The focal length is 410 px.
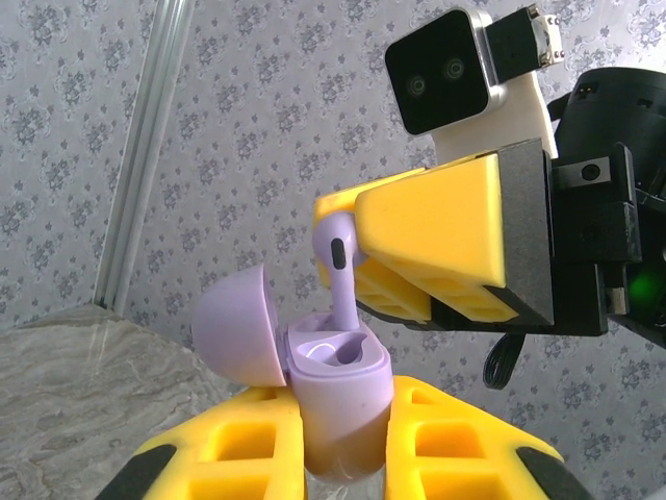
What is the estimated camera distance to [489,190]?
103 mm

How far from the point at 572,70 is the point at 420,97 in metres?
0.536

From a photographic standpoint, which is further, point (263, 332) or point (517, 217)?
point (517, 217)

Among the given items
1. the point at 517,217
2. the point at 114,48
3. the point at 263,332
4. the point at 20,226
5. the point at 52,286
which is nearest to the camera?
the point at 263,332

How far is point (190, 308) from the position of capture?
2.524 feet

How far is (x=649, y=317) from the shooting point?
216 mm

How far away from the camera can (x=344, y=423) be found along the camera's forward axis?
0.244ft

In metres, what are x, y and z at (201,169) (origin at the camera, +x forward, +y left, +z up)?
(0.729, 0.245, 0.145)

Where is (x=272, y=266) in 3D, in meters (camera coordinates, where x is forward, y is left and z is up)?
(0.720, 0.116, -0.027)

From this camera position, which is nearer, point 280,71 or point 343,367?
point 343,367

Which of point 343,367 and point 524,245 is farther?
point 524,245

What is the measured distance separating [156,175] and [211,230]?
5.84 inches

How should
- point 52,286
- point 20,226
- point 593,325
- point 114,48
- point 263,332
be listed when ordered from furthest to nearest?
point 52,286 → point 114,48 → point 20,226 → point 593,325 → point 263,332

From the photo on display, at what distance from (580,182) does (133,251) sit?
0.794 meters

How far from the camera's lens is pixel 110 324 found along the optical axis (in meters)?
0.693

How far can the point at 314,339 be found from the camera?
88mm

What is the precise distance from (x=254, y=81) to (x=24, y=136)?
342 millimetres

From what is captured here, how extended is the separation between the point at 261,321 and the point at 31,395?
57.4 centimetres

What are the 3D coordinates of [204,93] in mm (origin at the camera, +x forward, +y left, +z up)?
(709, 233, 275)

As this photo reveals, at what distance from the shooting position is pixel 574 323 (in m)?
0.136

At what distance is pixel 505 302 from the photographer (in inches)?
4.48

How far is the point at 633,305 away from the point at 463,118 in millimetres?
147

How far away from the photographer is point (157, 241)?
768 millimetres
